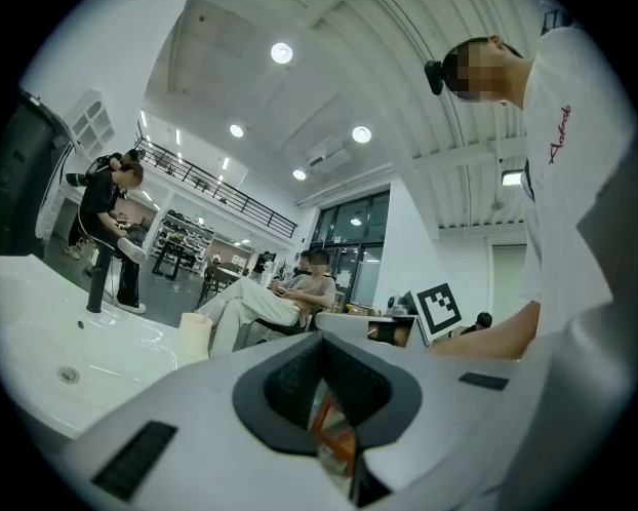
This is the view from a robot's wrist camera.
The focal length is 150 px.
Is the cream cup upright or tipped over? upright
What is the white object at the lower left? a sink
Identify the one closer to the camera: the spot at (297, 139) or the spot at (244, 309). The spot at (244, 309)
i need the depth for the cup at pixel (196, 335) 0.3 meters
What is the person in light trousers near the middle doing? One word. sitting
